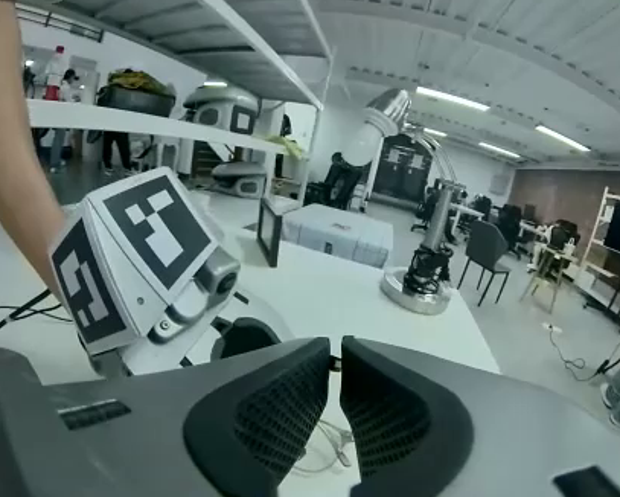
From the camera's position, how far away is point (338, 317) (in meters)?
0.366

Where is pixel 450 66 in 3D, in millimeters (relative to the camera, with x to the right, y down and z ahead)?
(1980, -2614, 2322)

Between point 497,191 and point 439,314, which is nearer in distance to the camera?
point 439,314

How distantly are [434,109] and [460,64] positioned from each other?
5.257ft

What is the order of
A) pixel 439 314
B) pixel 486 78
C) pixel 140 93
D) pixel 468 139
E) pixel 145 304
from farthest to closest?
pixel 468 139
pixel 486 78
pixel 140 93
pixel 439 314
pixel 145 304

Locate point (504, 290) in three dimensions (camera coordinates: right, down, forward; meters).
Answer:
(2.474, 0.612, 2.347)

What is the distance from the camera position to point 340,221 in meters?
1.402

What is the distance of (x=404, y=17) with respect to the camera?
155.6 cm

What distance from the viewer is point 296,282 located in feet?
1.456

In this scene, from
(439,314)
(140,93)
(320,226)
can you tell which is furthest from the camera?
(320,226)

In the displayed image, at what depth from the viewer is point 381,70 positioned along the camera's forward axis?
10.409 ft

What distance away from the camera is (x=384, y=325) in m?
0.361

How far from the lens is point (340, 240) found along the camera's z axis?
3.739 ft

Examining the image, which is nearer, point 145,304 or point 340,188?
point 145,304

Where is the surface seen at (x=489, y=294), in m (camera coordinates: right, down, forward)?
(2.073, 0.602, 2.211)

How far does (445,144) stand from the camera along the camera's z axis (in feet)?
13.138

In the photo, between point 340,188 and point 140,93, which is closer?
point 140,93

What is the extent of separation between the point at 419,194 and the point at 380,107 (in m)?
4.603

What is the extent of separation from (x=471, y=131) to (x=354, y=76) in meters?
2.695

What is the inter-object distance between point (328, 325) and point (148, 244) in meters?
0.287

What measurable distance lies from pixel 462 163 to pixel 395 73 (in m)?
2.356

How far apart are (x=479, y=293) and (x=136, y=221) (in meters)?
2.946

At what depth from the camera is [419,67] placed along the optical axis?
268.0 cm
